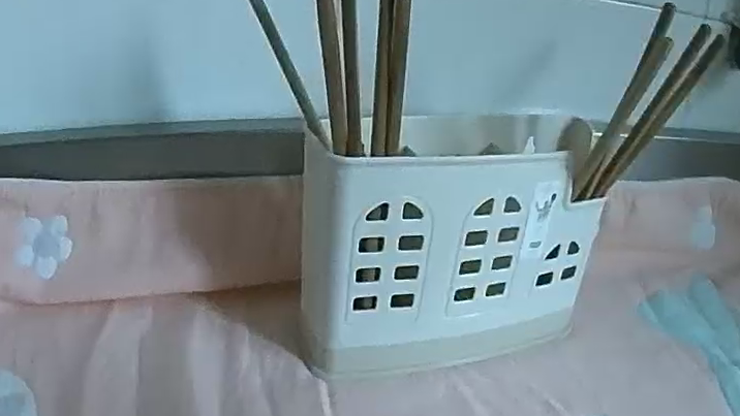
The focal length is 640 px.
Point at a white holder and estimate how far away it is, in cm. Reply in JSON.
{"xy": [437, 255], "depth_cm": 35.6}
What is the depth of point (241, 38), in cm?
41.3
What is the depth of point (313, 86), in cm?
44.1
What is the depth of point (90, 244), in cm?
41.6
